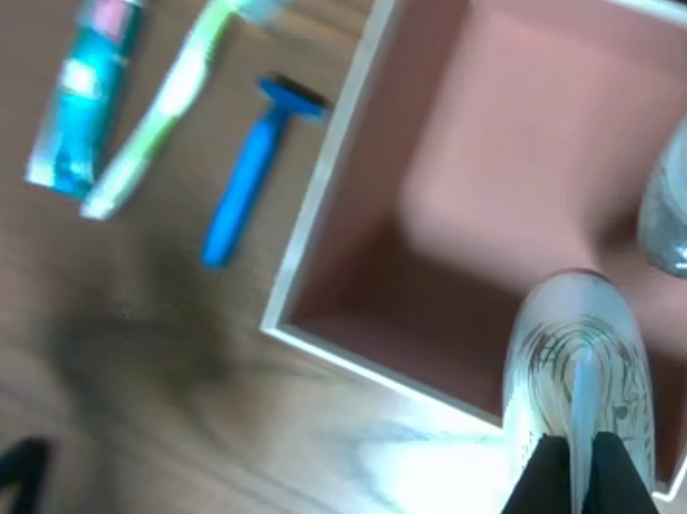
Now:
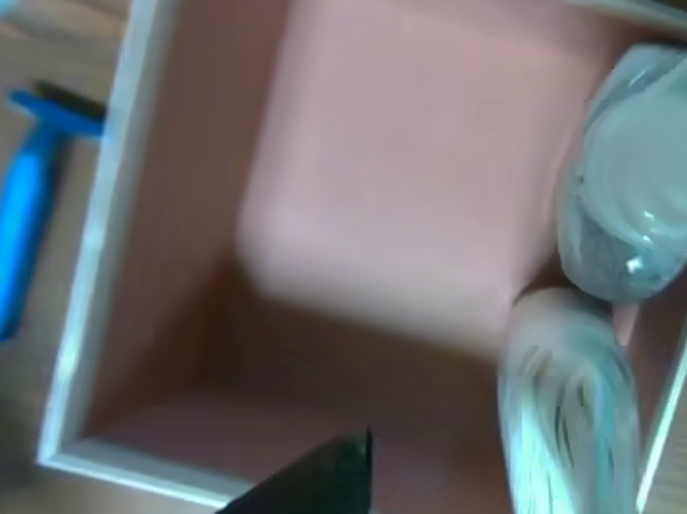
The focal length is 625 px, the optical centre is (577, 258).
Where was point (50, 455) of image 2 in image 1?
[274, 324]
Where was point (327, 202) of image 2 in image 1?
[471, 180]
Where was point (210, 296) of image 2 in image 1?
[375, 243]
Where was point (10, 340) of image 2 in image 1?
[225, 266]
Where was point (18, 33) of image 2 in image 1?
[268, 39]
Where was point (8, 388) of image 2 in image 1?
[218, 302]
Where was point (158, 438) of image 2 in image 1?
[335, 335]
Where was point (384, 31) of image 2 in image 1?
[531, 50]
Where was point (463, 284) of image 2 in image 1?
[571, 257]
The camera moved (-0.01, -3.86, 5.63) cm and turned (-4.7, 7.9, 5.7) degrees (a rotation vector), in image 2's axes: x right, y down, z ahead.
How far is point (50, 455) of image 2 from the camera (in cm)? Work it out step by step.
In image 1: (274, 324)
Lens distortion: too large to triangulate
Depth by eye ≈ 19.5 cm
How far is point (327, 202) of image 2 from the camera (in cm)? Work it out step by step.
In image 1: (471, 180)
Lens distortion: small
Corrected for the turn = (471, 180) rotated by (4.7, -7.9, -5.7) degrees = (367, 140)
Shift in y = 140 − 202 = -62 px
Pixels from centre = 140 − 258 = -118 px
Depth = (focal length × move down − pixels from centre × move ahead) / shift = (625 × (-3.86) − (-118) × 5.63) / (-62) = (-2412.5 − (-664.34)) / (-62) = -1748.16 / (-62) = 28.2 cm
